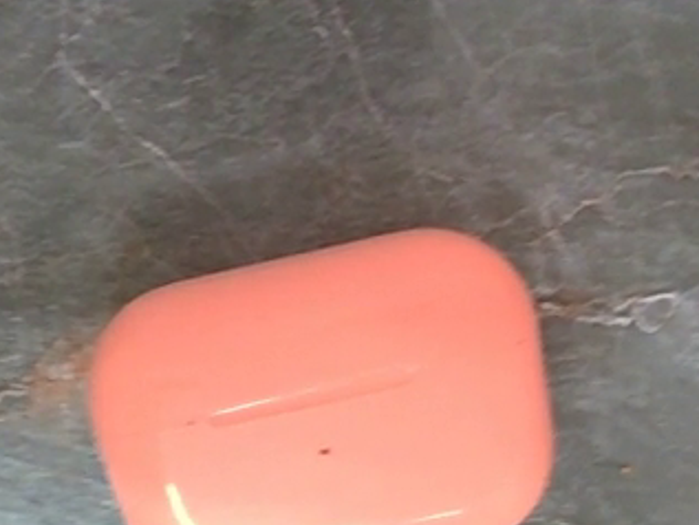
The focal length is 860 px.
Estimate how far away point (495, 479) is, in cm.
11.1
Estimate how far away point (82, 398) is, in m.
0.127
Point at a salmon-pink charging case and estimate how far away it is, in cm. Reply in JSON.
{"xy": [331, 411], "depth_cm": 10.7}
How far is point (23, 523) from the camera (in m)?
0.132
